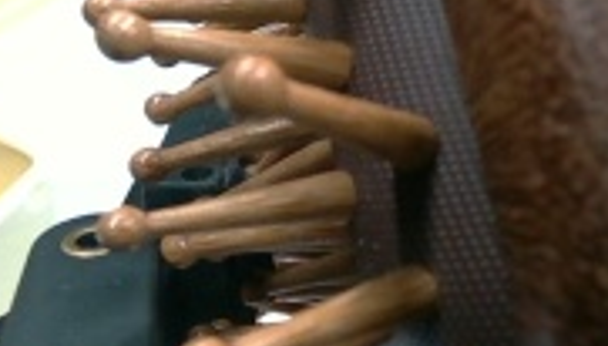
Need depth of the point at (18, 112) from the camera. Answer: 46.2 centimetres.
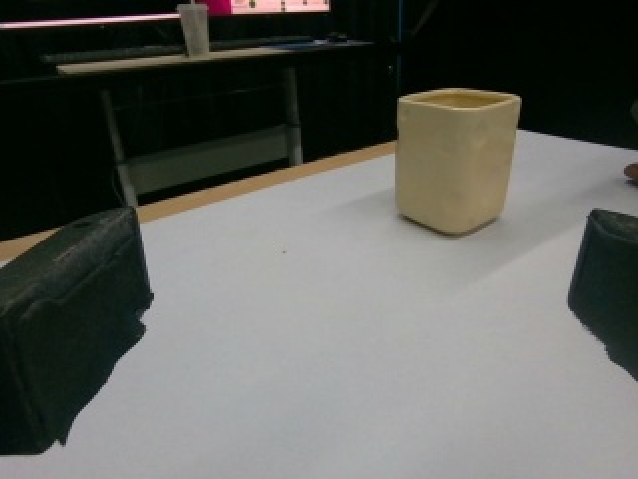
Need depth of the point at (529, 236) from the camera. Answer: 37.4 centimetres.
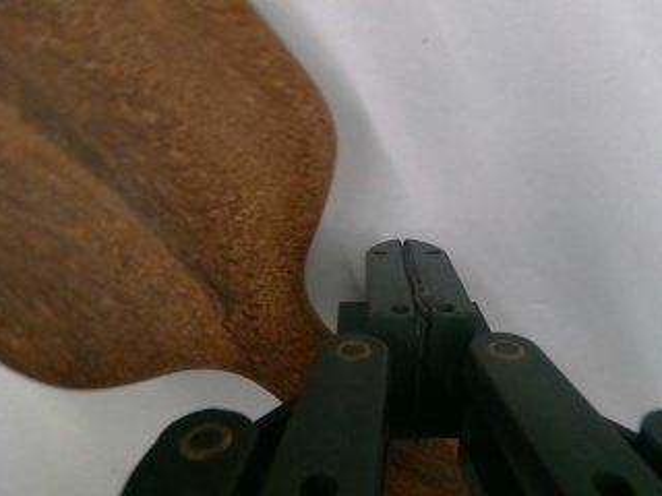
Need depth of the point at (387, 110) from the camera. Answer: 11.4 centimetres.
